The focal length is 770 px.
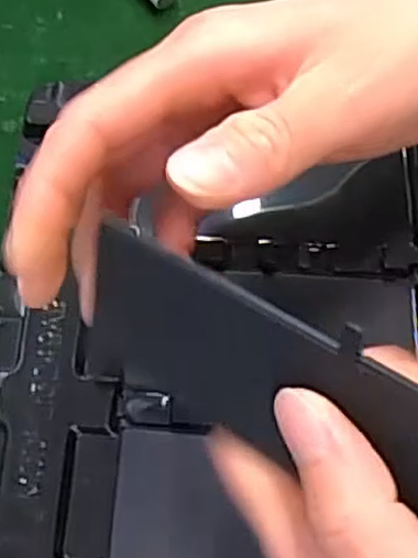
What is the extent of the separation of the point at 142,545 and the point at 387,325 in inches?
4.76

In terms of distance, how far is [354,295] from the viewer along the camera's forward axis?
0.309 meters

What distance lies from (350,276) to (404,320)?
2.6 centimetres

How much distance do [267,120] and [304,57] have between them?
25 mm

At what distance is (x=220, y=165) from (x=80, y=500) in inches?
5.94

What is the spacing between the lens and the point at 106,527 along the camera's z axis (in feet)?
0.924

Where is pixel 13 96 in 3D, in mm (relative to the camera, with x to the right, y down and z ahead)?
(-92, -86, 352)

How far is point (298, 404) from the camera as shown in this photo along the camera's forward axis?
0.177 m

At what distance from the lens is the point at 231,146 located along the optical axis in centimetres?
18.6

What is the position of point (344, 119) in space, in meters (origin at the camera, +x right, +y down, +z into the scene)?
(0.035, -0.041, 0.197)

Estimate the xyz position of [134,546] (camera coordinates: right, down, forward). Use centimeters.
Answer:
(-2.6, 9.0, 28.1)

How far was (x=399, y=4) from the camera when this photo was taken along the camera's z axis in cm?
21.3

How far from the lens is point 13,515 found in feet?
0.922

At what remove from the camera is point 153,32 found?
1.213ft

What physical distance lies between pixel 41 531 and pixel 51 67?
206 mm

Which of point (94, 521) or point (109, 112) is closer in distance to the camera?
point (109, 112)

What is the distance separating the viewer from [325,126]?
0.195 m

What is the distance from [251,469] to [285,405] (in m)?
0.035

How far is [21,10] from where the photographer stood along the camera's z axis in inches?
14.48
